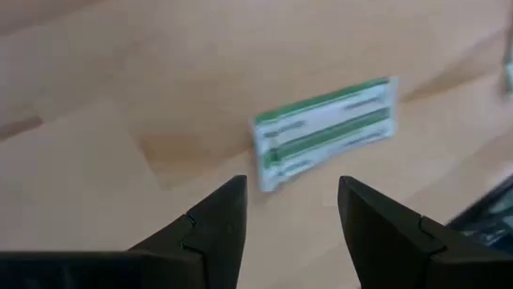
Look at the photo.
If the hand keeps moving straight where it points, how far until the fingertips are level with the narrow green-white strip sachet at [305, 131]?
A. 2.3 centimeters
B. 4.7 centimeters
B
